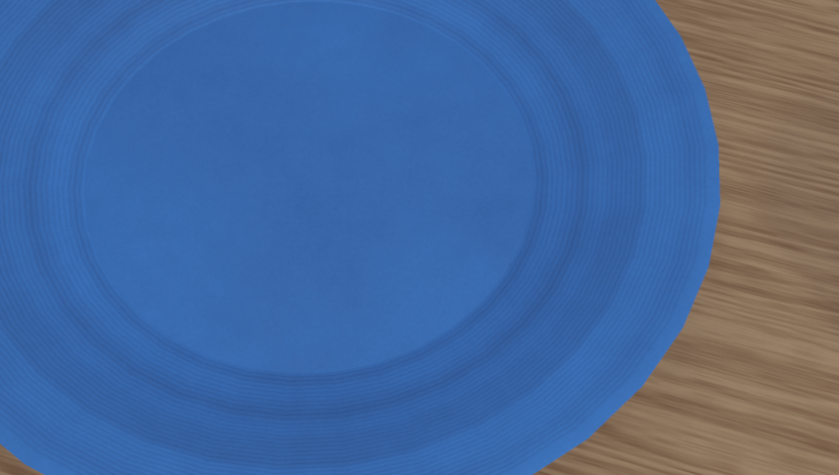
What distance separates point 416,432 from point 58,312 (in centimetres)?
8.6

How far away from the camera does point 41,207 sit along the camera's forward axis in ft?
0.88

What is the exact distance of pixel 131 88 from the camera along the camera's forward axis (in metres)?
0.29

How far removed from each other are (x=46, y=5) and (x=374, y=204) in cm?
10.2

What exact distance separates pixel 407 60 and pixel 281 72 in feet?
0.11

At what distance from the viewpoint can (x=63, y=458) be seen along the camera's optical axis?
222 millimetres

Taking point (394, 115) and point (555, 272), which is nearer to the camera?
point (555, 272)

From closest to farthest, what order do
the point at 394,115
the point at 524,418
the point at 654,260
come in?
the point at 524,418 < the point at 654,260 < the point at 394,115

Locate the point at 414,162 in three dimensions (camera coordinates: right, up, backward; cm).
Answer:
(-0.1, 1.9, -28.2)

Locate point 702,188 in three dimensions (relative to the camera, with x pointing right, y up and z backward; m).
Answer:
(0.067, 0.011, -0.260)

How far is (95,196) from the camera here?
0.899 ft

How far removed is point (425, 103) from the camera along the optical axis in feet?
0.96

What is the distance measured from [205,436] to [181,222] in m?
0.06

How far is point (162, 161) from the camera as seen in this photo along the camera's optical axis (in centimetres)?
28.0

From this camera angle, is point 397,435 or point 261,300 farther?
point 261,300

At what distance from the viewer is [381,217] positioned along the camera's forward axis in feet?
0.90

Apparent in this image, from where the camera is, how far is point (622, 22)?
0.951ft

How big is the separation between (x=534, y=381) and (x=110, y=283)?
0.335 ft

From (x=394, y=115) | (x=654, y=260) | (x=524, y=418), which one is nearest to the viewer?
(x=524, y=418)

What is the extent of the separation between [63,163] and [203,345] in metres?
0.06

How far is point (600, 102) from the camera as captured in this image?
28.4 cm

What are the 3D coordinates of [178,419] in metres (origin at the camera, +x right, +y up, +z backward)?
(-0.051, -0.039, -0.237)

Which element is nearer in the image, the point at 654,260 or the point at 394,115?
the point at 654,260
